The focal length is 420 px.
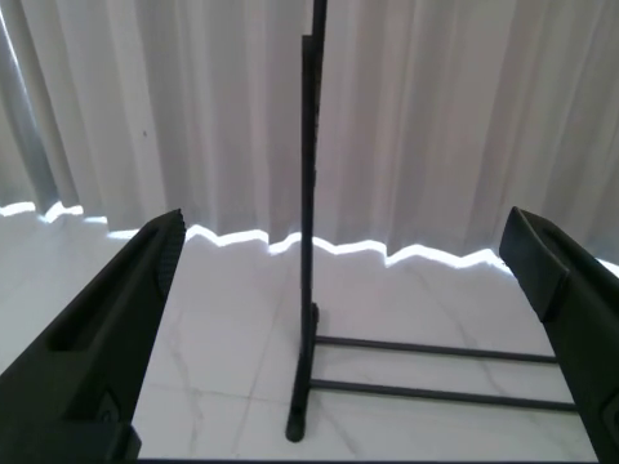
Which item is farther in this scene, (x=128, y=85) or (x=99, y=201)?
(x=99, y=201)

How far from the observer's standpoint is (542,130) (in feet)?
3.87

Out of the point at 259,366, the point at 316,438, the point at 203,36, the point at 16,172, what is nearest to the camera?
the point at 316,438

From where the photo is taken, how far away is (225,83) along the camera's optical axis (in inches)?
47.33

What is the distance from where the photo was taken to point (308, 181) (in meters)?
0.74

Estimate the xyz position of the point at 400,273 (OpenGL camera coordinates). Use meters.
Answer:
(0.290, -0.135, -1.333)

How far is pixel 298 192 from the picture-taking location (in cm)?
137.3

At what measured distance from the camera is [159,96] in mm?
1220

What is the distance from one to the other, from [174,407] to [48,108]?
1.09m

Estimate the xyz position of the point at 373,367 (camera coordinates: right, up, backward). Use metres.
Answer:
(0.158, -0.336, -1.028)

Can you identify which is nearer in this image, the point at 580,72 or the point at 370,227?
the point at 580,72

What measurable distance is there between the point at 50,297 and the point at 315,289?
765mm

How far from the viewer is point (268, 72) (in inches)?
46.16

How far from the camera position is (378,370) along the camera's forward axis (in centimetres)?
102.1

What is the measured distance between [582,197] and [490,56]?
0.52 metres

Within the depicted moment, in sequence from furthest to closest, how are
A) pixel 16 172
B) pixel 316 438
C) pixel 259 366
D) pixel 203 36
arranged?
1. pixel 16 172
2. pixel 203 36
3. pixel 259 366
4. pixel 316 438

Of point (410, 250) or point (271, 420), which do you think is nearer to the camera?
point (271, 420)

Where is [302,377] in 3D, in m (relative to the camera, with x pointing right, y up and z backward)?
(-0.015, -0.331, -0.952)

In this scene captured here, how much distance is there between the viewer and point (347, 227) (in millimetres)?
1392

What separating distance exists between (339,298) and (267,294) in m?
0.21

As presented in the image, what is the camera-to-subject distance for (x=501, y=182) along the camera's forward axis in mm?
1280

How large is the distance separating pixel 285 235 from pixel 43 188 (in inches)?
36.71

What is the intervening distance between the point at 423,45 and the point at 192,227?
0.93 meters
